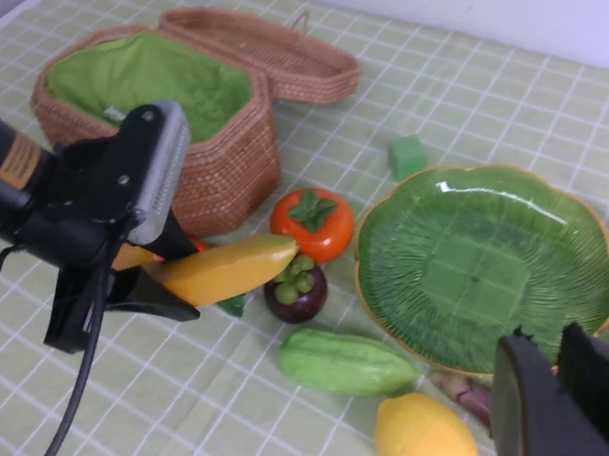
Where in the image do you see a persimmon, and how far from the camera (in m)? (312, 221), 0.57 m
Check whether the camera can see a lined basket. yes
Along the viewing direction, how far away is the mangosteen, in m? 0.53 m
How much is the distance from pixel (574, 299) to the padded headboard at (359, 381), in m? padded headboard not visible
